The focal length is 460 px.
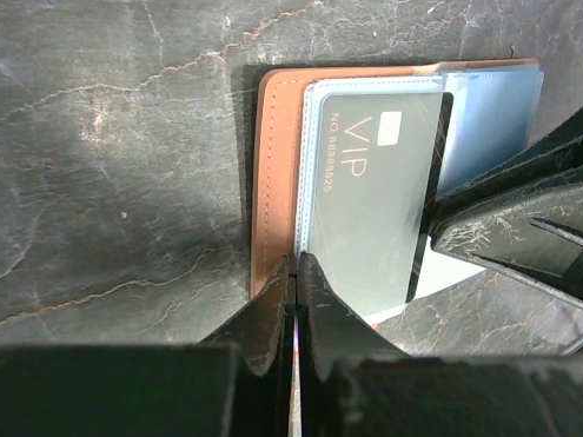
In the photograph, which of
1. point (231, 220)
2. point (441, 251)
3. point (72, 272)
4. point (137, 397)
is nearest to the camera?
point (137, 397)

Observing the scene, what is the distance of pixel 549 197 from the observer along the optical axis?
163 mm

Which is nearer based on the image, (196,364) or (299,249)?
(196,364)

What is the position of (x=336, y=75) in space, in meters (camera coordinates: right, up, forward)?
(0.013, 0.043, 0.137)

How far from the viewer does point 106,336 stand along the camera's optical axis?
124 millimetres

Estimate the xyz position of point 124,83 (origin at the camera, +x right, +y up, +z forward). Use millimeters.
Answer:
(-38, 31, 106)

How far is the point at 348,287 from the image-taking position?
0.17 meters

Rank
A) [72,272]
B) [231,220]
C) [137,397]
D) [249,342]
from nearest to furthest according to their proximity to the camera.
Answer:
1. [137,397]
2. [249,342]
3. [72,272]
4. [231,220]

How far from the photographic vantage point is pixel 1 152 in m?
0.10

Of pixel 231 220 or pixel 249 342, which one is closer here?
pixel 249 342

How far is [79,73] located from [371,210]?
9.9 cm

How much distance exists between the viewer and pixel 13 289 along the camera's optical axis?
0.347 feet

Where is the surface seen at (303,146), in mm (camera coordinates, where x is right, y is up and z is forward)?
(4, 21, 136)

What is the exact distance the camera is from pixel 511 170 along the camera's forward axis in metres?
0.17

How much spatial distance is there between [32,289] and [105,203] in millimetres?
26

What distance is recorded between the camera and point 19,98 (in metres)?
0.09

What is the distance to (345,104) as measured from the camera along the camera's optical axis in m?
0.14

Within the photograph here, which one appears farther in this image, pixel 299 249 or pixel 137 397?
pixel 299 249

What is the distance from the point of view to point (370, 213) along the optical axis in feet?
0.53

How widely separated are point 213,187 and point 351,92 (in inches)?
1.97

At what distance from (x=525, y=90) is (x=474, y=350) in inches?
6.58

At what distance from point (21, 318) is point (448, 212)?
0.468 ft

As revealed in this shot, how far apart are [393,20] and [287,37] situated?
0.04 metres
